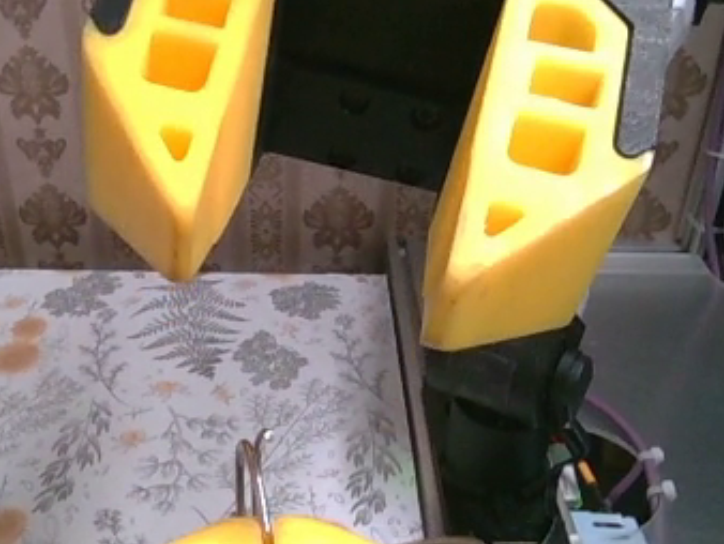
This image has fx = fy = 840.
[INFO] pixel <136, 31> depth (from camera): 12.5 centimeters
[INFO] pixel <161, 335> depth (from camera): 67.9 centimeters
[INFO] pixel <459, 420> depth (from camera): 51.1 centimeters
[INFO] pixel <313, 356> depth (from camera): 66.8 centimeters
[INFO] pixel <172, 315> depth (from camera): 70.4 centimeters
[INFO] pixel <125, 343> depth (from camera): 66.7 centimeters
